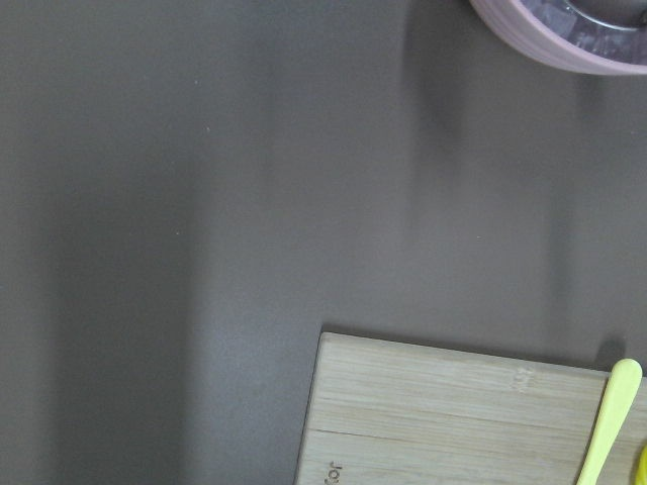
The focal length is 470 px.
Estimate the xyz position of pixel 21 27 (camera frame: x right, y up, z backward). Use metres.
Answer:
(-0.191, 0.134, -0.292)

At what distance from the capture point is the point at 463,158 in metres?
0.325

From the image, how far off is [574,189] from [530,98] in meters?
0.073

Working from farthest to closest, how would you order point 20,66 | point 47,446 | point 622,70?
point 47,446 > point 20,66 > point 622,70

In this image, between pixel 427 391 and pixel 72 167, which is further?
pixel 427 391

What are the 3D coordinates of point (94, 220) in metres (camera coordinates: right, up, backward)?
(-0.152, 0.013, -0.309)

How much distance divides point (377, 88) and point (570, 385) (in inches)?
9.91

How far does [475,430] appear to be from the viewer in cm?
33.4

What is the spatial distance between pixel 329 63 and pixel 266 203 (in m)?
0.102

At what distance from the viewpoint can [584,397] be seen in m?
0.338

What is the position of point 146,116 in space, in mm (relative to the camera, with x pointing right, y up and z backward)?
(-116, 81, -304)

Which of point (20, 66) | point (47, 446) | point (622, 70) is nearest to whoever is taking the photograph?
point (622, 70)

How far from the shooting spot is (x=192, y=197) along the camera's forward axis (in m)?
0.312

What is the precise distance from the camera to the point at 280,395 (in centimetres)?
33.2

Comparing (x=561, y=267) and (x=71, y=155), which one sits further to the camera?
(x=561, y=267)

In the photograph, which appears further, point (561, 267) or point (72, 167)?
point (561, 267)

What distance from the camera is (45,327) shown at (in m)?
0.314

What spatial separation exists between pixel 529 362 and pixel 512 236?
9.1 centimetres

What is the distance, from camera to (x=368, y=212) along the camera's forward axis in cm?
32.4

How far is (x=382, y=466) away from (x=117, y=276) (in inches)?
8.96

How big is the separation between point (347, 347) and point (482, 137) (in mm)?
173

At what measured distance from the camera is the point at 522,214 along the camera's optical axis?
33.3 cm

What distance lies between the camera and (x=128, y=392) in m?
0.323
